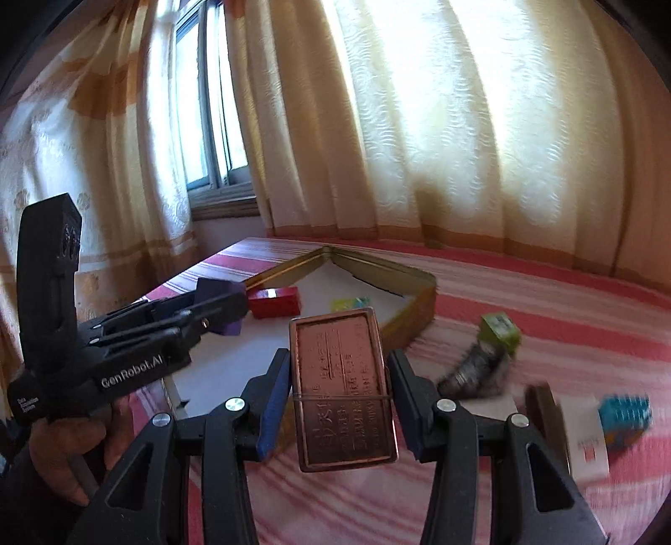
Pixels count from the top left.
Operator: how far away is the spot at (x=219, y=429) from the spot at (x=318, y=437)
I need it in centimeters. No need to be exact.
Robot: It comes to 4 cm.
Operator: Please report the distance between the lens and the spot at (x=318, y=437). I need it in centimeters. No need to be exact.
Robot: The spot at (x=318, y=437) sits about 9 cm away.
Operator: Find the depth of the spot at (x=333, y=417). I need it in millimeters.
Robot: Maybe 94 mm.
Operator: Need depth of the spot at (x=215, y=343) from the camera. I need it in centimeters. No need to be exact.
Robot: Depth: 28 cm.
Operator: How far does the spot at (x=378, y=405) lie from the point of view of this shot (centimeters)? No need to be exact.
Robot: I'd estimate 9 cm.
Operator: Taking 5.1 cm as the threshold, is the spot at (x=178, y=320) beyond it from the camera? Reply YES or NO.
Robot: YES.
